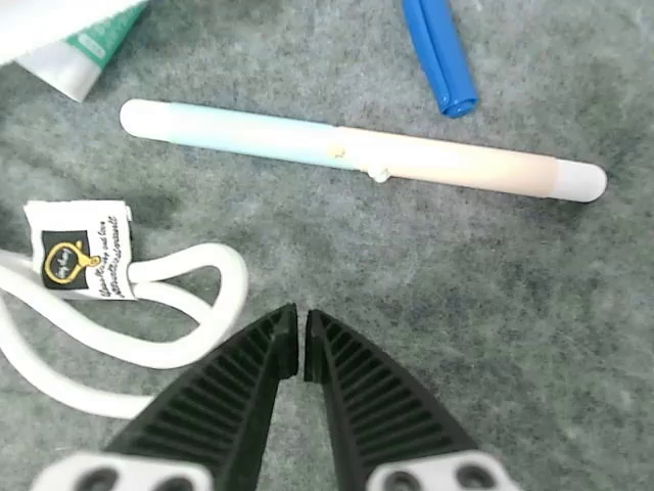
The estimated depth of the pastel pen at [358, 153] from the camera is 14.2 centimetres.
The z-distance from the camera to the spot at pixel [637, 341] is 14.6 centimetres.
The camera depth at the spot at pixel [546, 97] is 14.9 centimetres.
In camera coordinates, the small tag at [83, 261] has a depth of 14.5 centimetres.
The distance from the camera to the green-and-white tube at [87, 46] comes out to 14.6 centimetres.
